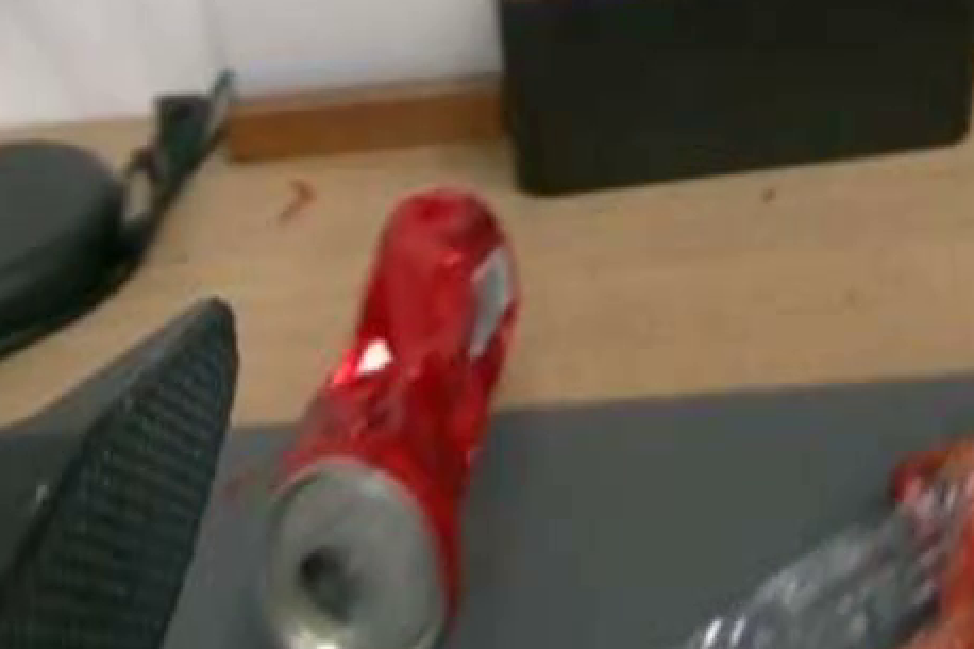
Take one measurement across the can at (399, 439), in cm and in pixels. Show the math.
Real size ≈ 5.1 cm
Edge pixels: (302, 420), (475, 455)
Size in the image = sqrt((475 - 302)^2 + (455 - 420)^2) = 177 px
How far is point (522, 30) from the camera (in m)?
0.466
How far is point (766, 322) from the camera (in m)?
0.408
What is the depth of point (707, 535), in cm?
32.2
